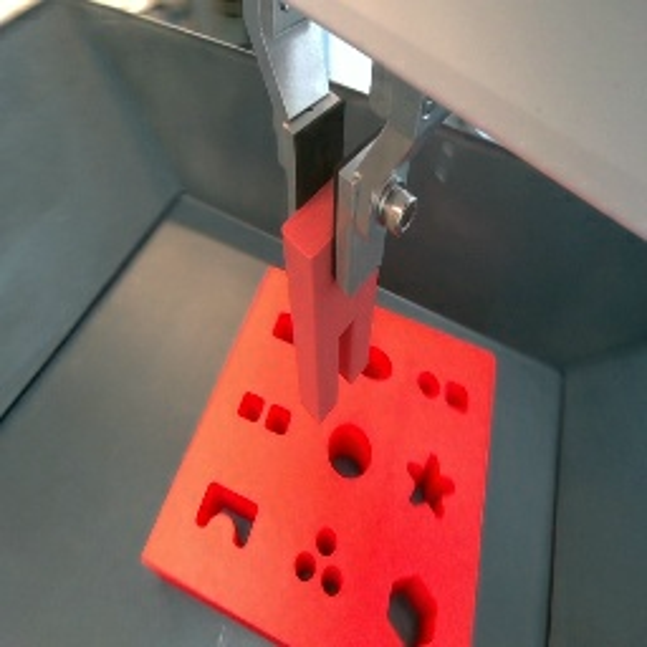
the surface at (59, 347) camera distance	40.8 cm
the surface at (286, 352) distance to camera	35.9 cm
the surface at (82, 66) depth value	44.7 cm
